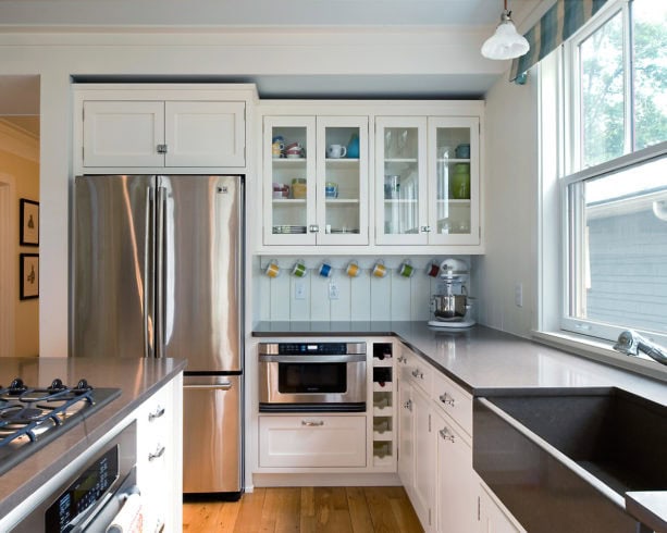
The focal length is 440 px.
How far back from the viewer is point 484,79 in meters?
2.58

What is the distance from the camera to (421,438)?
2.01m

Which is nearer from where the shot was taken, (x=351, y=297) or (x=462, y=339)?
(x=462, y=339)

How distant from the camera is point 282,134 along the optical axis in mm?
2801

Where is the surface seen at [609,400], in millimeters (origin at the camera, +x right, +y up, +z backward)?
(802, -390, -1283)

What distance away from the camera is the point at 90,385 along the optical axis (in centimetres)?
125

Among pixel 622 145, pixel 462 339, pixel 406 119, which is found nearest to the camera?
pixel 622 145

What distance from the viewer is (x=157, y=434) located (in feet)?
4.54

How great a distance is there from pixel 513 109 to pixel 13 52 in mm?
2780

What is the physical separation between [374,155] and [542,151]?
994 millimetres

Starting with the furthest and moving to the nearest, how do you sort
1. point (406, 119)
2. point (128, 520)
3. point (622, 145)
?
point (406, 119)
point (622, 145)
point (128, 520)

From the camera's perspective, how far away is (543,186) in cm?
211

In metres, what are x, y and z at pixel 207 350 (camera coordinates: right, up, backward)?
(-0.68, -0.45, -2.38)

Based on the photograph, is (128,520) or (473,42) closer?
(128,520)

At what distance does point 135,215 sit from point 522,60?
2.12 m

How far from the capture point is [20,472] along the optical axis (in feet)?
2.38

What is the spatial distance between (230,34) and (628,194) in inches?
84.0

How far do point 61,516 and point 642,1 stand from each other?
2.31 m

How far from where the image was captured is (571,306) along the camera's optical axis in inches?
80.7

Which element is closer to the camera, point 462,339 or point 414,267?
point 462,339

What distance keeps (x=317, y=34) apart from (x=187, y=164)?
3.39ft

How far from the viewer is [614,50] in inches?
68.7

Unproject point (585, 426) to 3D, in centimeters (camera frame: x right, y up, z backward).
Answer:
(74, -47, -129)
